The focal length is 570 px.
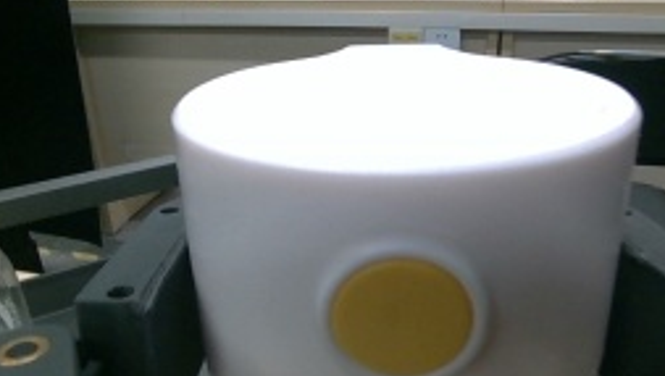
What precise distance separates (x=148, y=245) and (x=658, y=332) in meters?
0.07

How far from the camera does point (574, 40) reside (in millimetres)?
1308

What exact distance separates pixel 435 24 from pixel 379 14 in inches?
5.32

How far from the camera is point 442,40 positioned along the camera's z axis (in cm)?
138.1

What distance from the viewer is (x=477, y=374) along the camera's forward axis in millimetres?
61

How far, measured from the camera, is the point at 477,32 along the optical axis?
135.7cm

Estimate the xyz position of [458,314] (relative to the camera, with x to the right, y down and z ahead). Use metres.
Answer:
(0.013, 0.013, 0.058)

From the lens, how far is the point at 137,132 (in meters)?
1.73

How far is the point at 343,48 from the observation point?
1.45 m

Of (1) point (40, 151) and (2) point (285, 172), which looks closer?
(2) point (285, 172)

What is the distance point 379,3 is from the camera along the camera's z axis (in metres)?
1.42

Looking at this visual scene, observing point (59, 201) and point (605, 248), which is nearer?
point (605, 248)

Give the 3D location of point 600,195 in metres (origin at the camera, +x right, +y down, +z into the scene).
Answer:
(0.029, 0.001, 0.061)

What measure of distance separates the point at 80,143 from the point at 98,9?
409mm

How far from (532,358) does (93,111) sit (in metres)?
1.85

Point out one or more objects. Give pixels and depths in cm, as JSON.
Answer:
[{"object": "cap", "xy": [400, 185], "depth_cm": 5.4}]

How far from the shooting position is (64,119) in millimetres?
1391

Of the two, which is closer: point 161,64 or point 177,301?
point 177,301
